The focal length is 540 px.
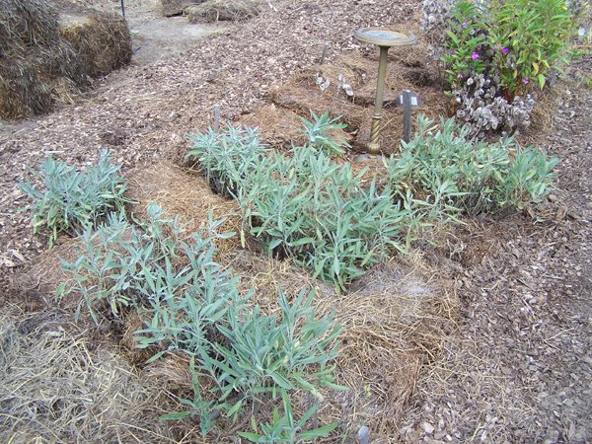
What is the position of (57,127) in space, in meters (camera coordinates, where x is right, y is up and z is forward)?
(-1.45, 0.57, 3.28)

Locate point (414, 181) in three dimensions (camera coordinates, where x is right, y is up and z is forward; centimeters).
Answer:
(60, 21, 270)

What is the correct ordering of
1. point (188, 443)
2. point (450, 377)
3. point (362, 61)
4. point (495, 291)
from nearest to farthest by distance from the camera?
point (188, 443)
point (450, 377)
point (495, 291)
point (362, 61)

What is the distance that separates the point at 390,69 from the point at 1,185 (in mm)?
2742

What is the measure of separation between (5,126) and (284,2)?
3649 millimetres

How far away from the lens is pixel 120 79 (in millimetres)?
4508

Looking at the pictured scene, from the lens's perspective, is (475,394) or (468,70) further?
(468,70)

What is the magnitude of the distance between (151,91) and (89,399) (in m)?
2.46

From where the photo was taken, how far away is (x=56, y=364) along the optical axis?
75.2 inches

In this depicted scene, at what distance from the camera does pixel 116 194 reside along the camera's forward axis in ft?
8.18

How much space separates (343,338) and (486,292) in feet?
2.57

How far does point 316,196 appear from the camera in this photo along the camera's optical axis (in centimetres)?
231

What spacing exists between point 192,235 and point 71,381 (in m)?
0.68

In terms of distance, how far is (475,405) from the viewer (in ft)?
6.45

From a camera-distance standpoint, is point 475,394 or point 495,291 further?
point 495,291

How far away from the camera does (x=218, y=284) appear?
2.01m

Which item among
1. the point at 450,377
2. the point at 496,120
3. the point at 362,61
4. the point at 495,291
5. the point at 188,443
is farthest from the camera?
the point at 362,61

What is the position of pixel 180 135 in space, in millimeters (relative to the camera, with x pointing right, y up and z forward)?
(-678, 505, 3145)

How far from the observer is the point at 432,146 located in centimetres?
281

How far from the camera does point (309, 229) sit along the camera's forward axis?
7.84 ft

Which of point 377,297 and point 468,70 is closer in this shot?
point 377,297

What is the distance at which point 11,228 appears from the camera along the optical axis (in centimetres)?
246

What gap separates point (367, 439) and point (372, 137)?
75.7 inches
